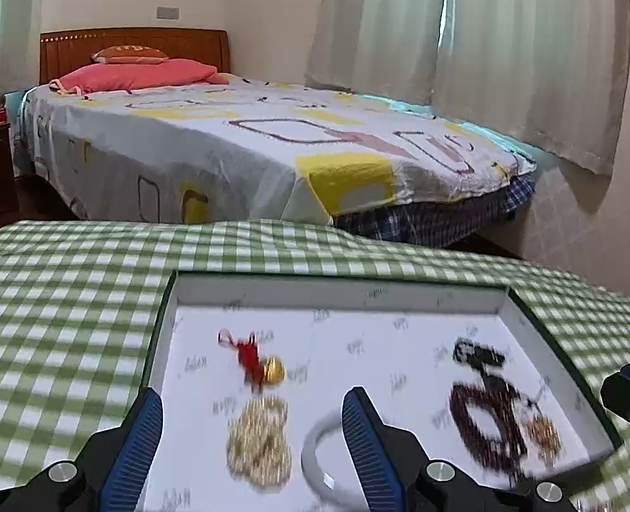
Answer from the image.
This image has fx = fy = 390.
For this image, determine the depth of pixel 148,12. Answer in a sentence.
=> Pixel 148,12 appears at a camera distance of 204 cm.
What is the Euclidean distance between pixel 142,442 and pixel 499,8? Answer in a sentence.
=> Pixel 142,442 and pixel 499,8 sit about 188 cm from each other.
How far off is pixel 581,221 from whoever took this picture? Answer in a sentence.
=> Pixel 581,221 has a depth from the camera of 142 cm.
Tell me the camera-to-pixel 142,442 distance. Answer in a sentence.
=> The estimated depth of pixel 142,442 from the camera is 9 cm.
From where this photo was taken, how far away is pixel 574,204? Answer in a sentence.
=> The camera is separated from pixel 574,204 by 142 cm.
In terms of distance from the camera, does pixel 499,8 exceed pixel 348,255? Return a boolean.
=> true
